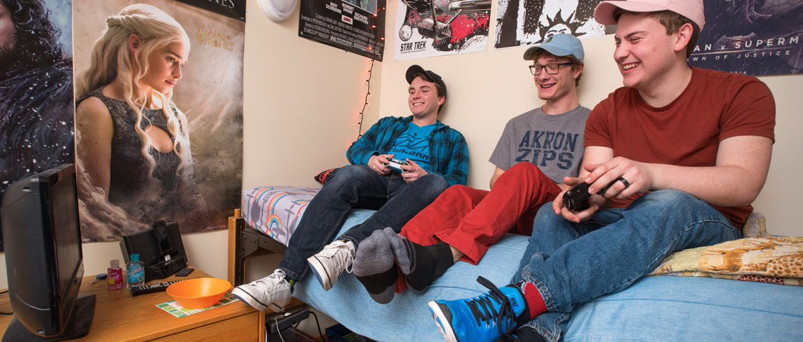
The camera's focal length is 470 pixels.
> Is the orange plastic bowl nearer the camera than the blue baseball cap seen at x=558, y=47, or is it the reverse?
orange plastic bowl
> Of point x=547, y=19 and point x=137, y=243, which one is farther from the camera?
point x=547, y=19
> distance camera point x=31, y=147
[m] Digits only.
1.50
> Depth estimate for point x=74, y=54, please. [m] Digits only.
1.57
